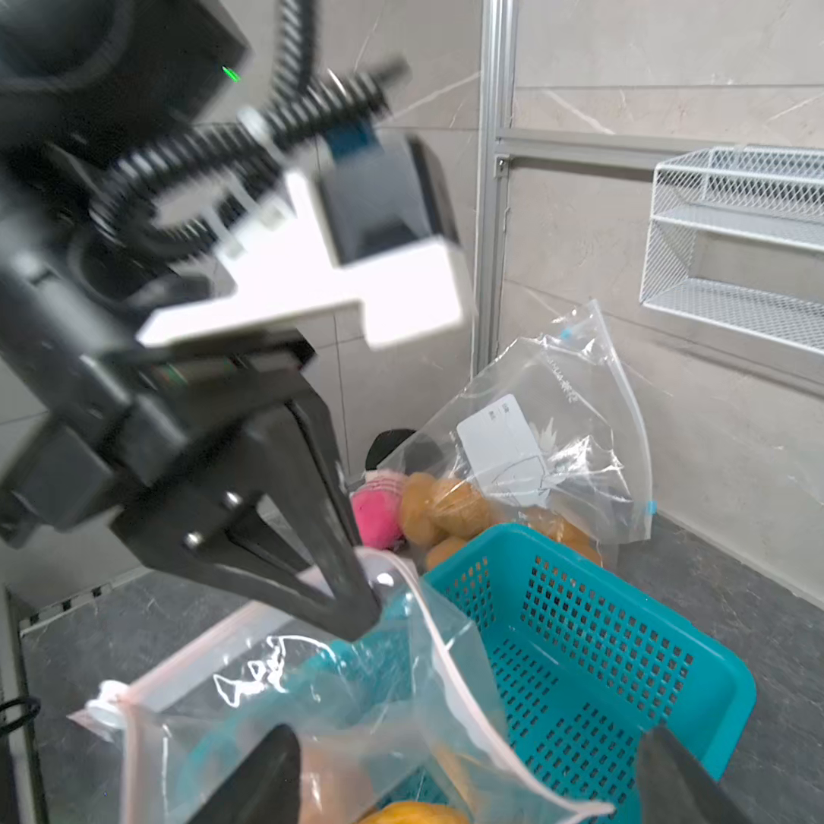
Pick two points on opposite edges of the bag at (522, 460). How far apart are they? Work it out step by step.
Real size ≈ 28.8 cm
Edge pixels: (401, 508), (640, 415)
Apparent size = √((640 − 401)² + (508 − 415)²) = 256 px
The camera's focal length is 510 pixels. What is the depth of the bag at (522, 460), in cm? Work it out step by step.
Distance from the camera = focal length × real size / apparent size = 510 × 28.8 / 256 = 57.4 cm
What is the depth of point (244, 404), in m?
0.155
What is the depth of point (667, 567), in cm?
63.9
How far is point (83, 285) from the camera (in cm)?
14.8
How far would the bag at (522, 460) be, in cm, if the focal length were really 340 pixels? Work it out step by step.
Distance from the camera = focal length × real size / apparent size = 340 × 28.8 / 256 = 38.2 cm
